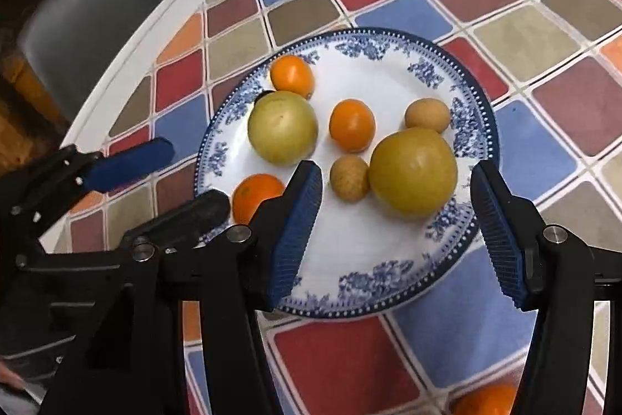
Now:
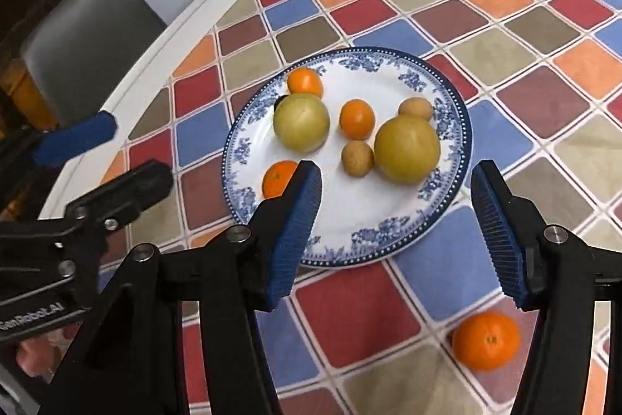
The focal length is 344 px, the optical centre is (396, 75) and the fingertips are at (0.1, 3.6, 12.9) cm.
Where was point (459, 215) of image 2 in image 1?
[475, 257]
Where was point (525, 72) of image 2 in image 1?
[567, 64]
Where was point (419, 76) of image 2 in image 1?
[434, 67]
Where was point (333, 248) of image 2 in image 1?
[316, 295]
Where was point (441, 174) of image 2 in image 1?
[457, 206]
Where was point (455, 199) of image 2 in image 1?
[473, 241]
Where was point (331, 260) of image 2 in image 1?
[313, 310]
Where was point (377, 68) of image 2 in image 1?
[381, 55]
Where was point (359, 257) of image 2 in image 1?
[347, 309]
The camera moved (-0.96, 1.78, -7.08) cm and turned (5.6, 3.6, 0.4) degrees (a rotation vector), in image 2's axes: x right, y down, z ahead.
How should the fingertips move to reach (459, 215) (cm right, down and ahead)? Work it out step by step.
Match in image 1: (475, 257)
Lens distortion: too large to triangulate
Estimated depth ≈ 23.4 cm
Right of the camera ≈ 4.6 cm
Down from the camera ≈ 10.2 cm
Offset = (right, down, depth) - fingertips = (4.6, 10.2, 23.4) - (0.1, 3.6, 12.9) = (4.5, 6.6, 10.5) cm
If I closed now, would that point be between the fingertips? no
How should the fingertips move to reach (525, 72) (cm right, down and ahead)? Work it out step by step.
Match in image 1: (567, 64)
Lens distortion: large, but it has little effect on this depth
Corrected for the turn = (567, 64) rotated by (-5.6, -3.6, -0.4) degrees = (541, 96)
Parallax in y = 96 - 72 = 24 px
Pixels from centre = 96 - 75 = 21 px
Depth = (focal length · move down - pixels from centre · move ahead) / parallax = (344 · 1.78 - 21 · (-7.08)) / 24 = (612.32 - (-148.68)) / 24 = 761 / 24 = 31.7 cm
Right of the camera ≈ 12.6 cm
Down from the camera ≈ -0.3 cm
Offset = (right, down, depth) - fingertips = (12.6, -0.3, 31.7) - (0.1, 3.6, 12.9) = (12.5, -3.9, 18.8) cm
If I closed now, would that point be between the fingertips? no
